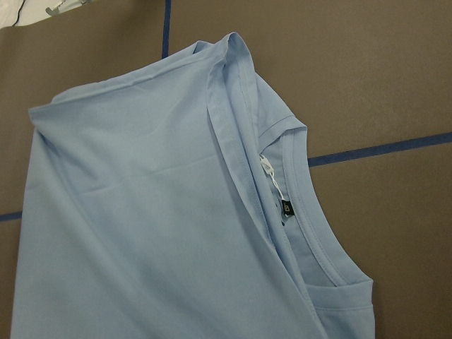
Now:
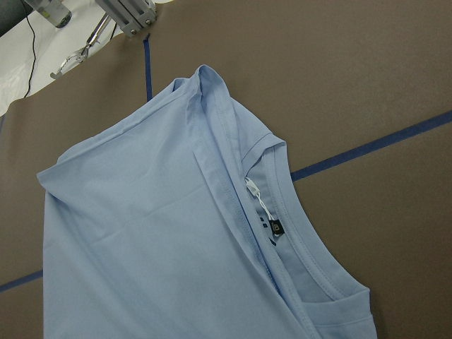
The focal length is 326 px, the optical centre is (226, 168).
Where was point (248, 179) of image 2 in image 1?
[263, 157]
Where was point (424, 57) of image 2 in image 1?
out of view
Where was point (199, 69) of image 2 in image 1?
[229, 36]
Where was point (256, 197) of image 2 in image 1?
[269, 175]
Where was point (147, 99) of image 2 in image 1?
[163, 56]
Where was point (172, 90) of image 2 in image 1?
[193, 52]
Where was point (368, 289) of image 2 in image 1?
[372, 280]
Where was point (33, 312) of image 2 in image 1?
[4, 253]
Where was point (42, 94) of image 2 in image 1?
[40, 26]
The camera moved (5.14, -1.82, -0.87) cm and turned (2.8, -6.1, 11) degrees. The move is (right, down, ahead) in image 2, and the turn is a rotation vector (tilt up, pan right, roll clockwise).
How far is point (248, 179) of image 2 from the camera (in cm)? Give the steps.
In image 1: (263, 157)
Lens distortion: small
With the camera's turn undone = (263, 157) rotated by (-2.8, 6.1, -11) degrees = (297, 162)
Disparity in x = 297 − 248 = 49 px
Pixels from centre = 297 − 226 = 71 px
Depth = (focal length × move right − pixels from centre × move ahead) / disparity = (326 × 5.14 − 71 × (-0.87)) / 49 = (1675.64 − (-61.77)) / 49 = 1737.41 / 49 = 35.5 cm
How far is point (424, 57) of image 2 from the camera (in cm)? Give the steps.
In image 1: out of view, so can't triangulate
Depth by eye ≈ 31.7 cm
